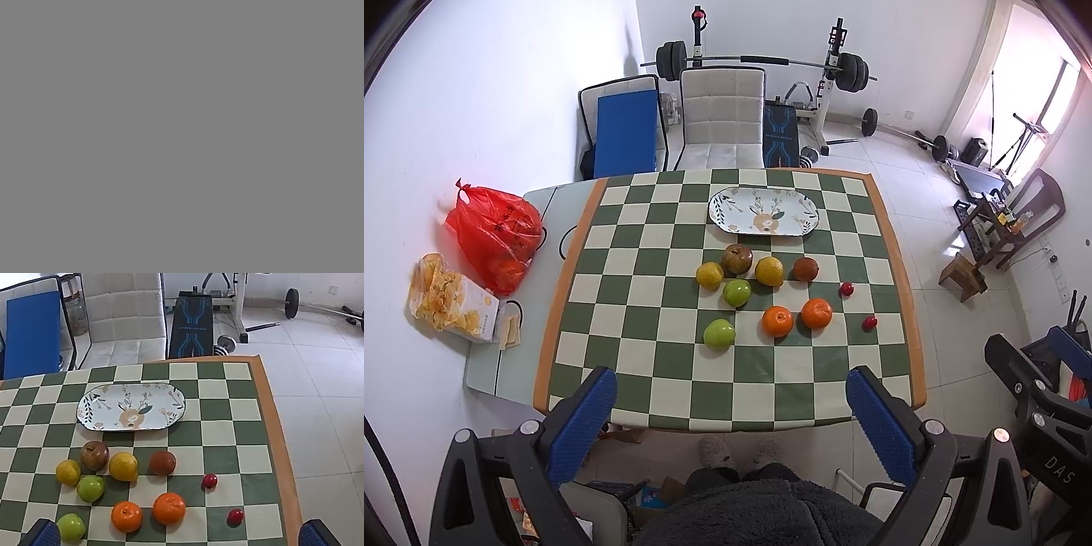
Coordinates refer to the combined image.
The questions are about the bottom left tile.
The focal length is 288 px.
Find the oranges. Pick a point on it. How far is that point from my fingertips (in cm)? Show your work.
Where the fingertips would meet: pixel (180, 518), depth ≈ 12.9 cm
Oranges: pixel (126, 516), depth ≈ 52.4 cm
Ahead = object depth - fingertip depth = 52.4 - 12.9 = 39.5 cm
Right of the fingertips ≈ -9.9 cm
Down from the fingertips ≈ 11.1 cm
Distance = √(ahead² + right² + down²) = √(39.5² + (-9.9)² + 11.1²) = 42.2 cm
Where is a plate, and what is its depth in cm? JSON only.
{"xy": [131, 407], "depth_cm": 73.6}
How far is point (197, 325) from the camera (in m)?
1.938
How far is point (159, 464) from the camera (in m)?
0.595
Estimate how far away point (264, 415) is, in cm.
72.0
